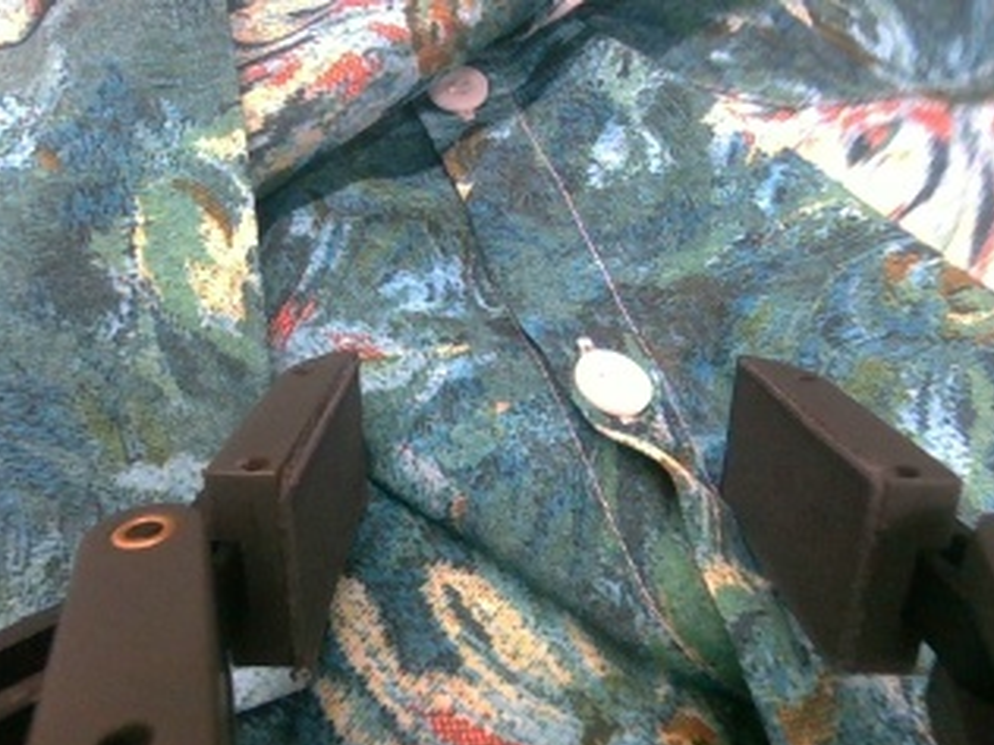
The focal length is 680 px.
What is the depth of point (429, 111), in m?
0.144
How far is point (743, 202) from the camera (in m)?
0.126
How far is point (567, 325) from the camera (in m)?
0.109
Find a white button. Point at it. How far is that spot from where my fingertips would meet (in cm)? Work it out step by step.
Where the fingertips would meet: at (541, 422), depth ~ 11.4 cm
White button: at (611, 378), depth ~ 10.1 cm
Forward = object depth - fingertip depth = 10.1 - 11.4 = -1.3 cm
Right of the fingertips ~ 0.9 cm
Down from the fingertips ~ -0.7 cm
Distance = sqrt(forward**2 + right**2 + down**2) = sqrt((-1.3)**2 + 0.9**2 + (-0.7)**2) = 1.7 cm
